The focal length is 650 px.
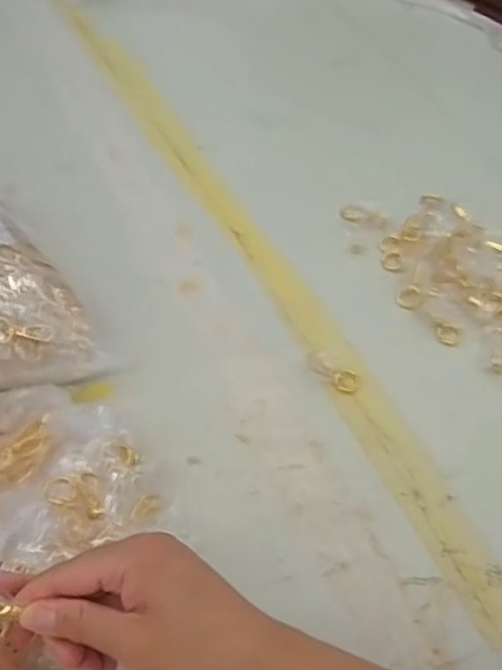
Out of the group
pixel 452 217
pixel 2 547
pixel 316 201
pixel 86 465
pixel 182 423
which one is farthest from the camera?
pixel 316 201

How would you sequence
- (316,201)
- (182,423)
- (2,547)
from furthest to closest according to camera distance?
(316,201)
(182,423)
(2,547)

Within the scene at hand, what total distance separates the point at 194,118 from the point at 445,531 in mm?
565

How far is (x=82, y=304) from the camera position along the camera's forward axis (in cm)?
59.8

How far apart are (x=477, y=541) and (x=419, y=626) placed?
0.283 ft

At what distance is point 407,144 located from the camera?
834mm

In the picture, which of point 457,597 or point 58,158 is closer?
point 457,597

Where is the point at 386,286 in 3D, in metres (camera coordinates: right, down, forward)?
(0.135, -0.043, 0.650)

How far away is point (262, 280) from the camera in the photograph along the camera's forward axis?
0.667 m

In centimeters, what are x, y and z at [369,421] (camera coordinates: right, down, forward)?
(10.3, 7.7, 55.5)

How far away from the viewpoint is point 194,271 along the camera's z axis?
67.1 centimetres

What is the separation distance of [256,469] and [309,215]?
310 millimetres

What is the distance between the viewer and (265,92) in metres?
0.883

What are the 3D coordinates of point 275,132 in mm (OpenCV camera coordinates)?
(33, -230, 832)

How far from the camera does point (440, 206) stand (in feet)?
2.298

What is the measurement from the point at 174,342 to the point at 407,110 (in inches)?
18.56

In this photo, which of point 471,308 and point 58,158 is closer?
point 471,308

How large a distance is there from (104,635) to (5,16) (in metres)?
0.879

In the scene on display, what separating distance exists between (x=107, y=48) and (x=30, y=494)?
25.33 inches

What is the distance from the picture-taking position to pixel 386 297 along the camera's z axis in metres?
0.641

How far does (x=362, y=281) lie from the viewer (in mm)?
658

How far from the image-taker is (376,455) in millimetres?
532

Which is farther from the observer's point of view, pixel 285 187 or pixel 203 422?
pixel 285 187
